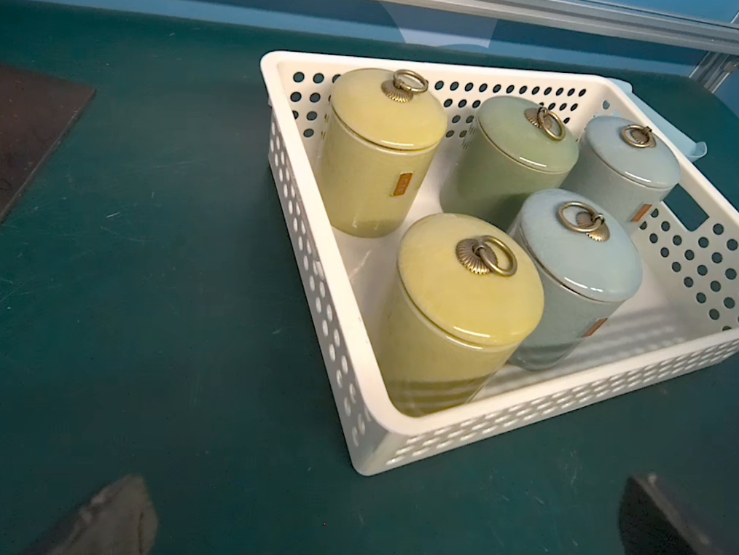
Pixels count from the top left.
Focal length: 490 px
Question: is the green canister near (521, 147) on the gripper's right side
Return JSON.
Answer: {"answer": true}

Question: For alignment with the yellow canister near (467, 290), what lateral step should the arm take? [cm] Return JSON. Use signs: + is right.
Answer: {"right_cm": 3.7}

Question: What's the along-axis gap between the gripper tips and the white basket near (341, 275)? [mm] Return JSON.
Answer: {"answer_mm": 124}

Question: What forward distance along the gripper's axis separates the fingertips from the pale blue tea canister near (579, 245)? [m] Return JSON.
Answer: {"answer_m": 0.169}

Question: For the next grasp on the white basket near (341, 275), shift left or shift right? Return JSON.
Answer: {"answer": "left"}

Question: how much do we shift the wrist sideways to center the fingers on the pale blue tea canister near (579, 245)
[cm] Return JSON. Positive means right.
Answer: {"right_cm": 10.6}

